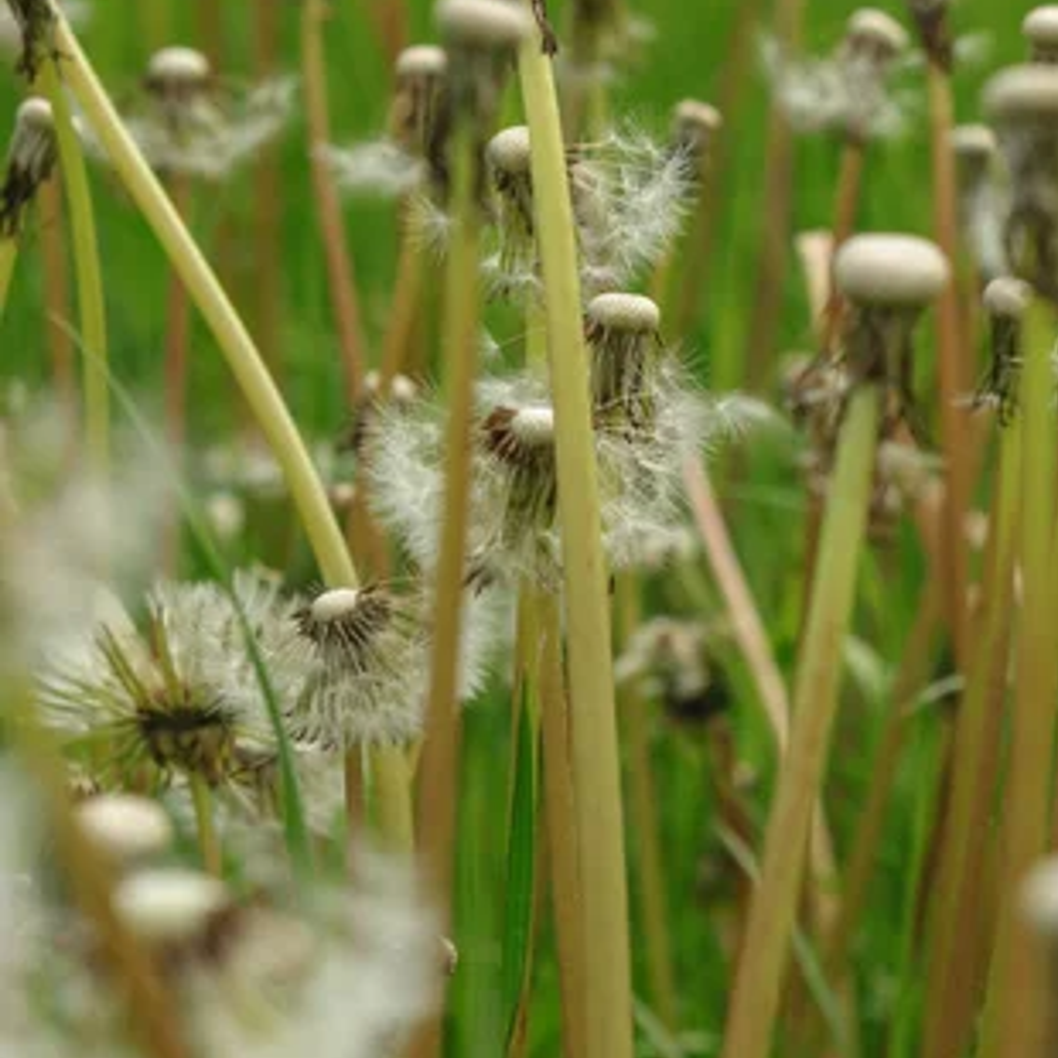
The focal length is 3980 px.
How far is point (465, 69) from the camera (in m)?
0.409
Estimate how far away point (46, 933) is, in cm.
40.5
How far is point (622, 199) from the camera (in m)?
0.537
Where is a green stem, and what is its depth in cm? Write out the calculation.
Pixel: (209, 312)
Edge pixels: (59, 18), (353, 585)
Size in pixels = sqrt((353 - 59)^2 + (585 - 18)^2) = 639 px
True size ≈ 7.9 cm
Depth = focal length * true size / size in pixels = 3980 * 7.9 / 639 = 49.2 cm
